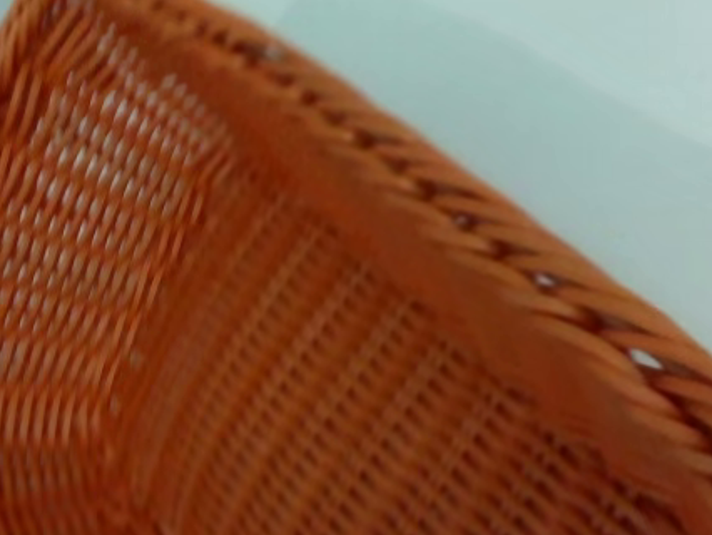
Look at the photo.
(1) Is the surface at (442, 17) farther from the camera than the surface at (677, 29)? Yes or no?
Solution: Yes.
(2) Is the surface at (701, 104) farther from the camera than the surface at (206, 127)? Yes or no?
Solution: No.
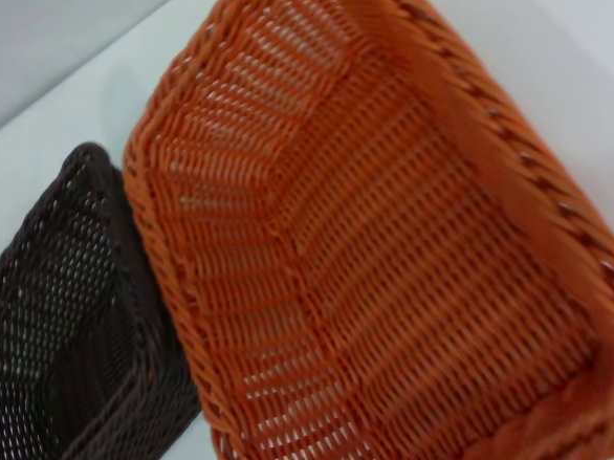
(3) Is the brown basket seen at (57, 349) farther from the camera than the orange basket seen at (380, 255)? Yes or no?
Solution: Yes.
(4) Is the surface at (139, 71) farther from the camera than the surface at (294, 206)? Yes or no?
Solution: Yes.
